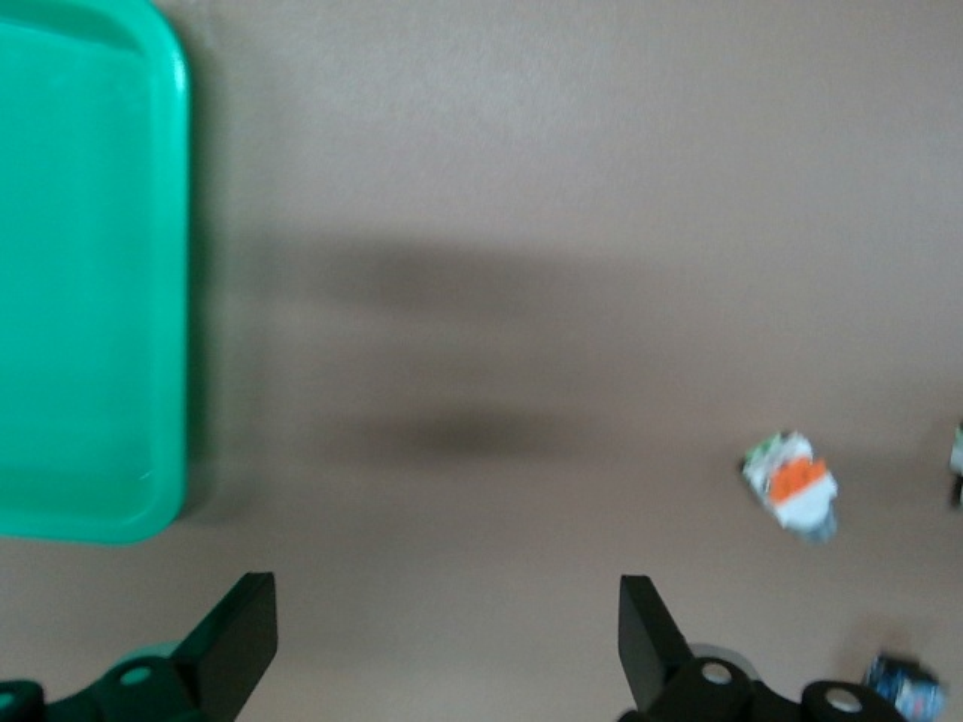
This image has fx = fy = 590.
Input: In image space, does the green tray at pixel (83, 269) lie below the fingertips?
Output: No.
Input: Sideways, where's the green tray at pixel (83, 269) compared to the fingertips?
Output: That's 187 mm left.
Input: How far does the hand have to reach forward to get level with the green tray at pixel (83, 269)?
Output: About 127 mm along the axis.
